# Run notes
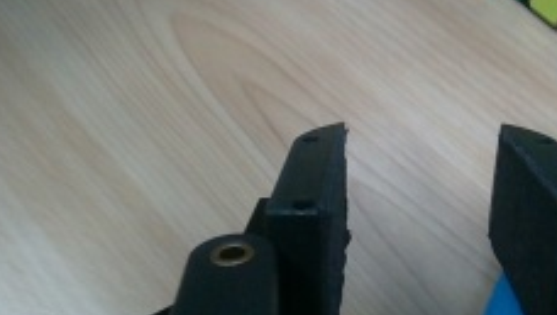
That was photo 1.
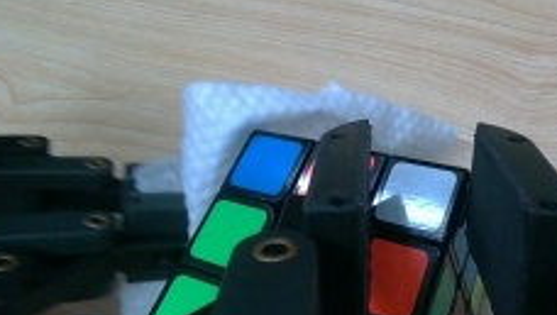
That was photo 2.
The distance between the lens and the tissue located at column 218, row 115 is 0.115 m.
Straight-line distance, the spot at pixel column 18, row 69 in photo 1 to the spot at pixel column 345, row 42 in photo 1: 0.106 m.
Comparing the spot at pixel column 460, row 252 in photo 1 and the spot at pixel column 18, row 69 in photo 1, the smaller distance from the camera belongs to the spot at pixel column 460, row 252 in photo 1.
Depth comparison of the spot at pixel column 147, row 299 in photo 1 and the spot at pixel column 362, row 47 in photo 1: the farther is the spot at pixel column 362, row 47 in photo 1.
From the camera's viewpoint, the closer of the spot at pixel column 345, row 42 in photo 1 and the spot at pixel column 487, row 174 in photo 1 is the spot at pixel column 487, row 174 in photo 1.
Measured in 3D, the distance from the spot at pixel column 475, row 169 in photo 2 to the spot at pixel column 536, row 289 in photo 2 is 0.028 m.
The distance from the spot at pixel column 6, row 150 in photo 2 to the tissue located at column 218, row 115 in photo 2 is 0.079 m.
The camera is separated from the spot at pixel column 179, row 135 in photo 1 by 0.168 m.
